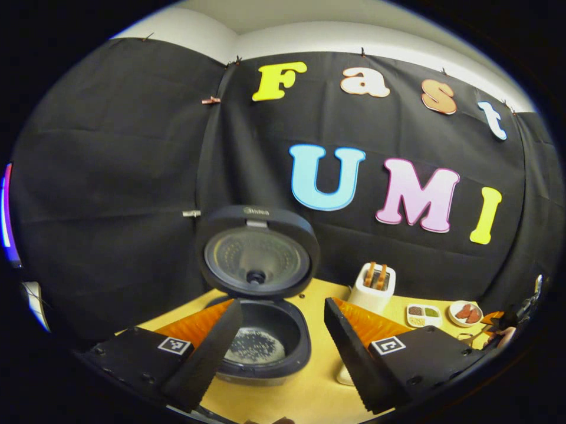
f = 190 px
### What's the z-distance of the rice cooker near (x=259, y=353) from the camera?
roughly 31.2 centimeters

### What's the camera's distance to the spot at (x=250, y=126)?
roughly 90.4 centimeters

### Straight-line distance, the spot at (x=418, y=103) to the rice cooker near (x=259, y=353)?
roughly 119.9 centimeters

